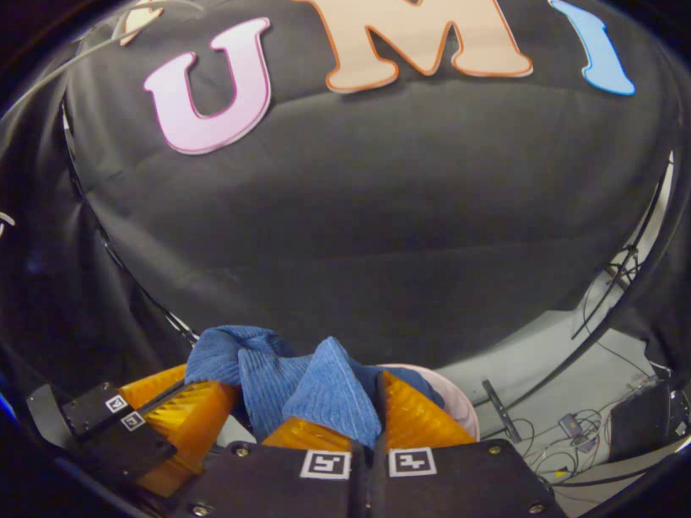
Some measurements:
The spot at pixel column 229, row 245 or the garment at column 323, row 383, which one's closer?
the garment at column 323, row 383

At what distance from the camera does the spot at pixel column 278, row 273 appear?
about 56.8 centimeters

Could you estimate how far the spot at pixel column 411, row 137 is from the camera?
about 39.3 centimeters

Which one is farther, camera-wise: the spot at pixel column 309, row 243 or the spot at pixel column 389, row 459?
the spot at pixel column 309, row 243

